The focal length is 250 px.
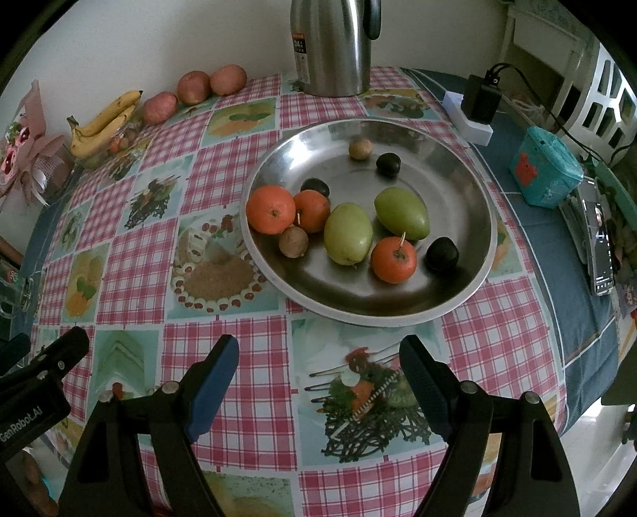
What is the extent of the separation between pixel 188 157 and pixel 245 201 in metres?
0.182

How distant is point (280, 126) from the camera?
0.287 metres

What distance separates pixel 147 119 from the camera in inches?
13.05

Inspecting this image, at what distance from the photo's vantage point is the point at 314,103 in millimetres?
306

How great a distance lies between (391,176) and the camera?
23.7cm

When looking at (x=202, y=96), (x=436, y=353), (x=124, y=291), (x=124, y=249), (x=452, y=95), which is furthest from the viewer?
(x=202, y=96)

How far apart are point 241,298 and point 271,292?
0.027 metres

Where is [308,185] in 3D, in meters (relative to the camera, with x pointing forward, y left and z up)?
(0.215, 0.008, 0.081)

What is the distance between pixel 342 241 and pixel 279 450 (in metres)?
0.160

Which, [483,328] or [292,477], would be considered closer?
[292,477]

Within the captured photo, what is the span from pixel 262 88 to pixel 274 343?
44.2 cm

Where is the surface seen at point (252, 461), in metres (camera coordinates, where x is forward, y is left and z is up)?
(0.135, 0.047, -0.137)

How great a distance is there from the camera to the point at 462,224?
200mm

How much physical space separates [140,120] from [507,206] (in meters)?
0.675

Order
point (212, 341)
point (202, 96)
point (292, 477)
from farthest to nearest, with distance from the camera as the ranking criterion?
point (202, 96) > point (212, 341) > point (292, 477)

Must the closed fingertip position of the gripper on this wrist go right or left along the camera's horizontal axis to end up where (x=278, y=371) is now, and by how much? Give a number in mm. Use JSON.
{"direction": "left", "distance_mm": 30}

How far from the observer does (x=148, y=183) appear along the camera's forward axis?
279 millimetres

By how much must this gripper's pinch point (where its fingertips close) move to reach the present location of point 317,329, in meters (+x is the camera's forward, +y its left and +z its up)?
(0.054, 0.001, -0.006)

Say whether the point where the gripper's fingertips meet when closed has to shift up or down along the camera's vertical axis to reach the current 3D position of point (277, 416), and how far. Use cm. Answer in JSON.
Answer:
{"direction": "down", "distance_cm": 6.6}

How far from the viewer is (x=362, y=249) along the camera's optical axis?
0.579ft

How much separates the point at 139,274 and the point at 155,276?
0.092 ft

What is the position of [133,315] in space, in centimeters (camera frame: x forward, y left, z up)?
(20.0, 19.2, -4.4)

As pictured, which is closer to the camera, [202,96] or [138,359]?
[138,359]

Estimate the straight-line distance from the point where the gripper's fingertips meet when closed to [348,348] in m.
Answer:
0.053

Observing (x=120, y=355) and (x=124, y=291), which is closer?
(x=120, y=355)

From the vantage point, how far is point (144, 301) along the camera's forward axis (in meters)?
0.204

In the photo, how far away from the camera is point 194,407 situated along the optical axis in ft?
0.205
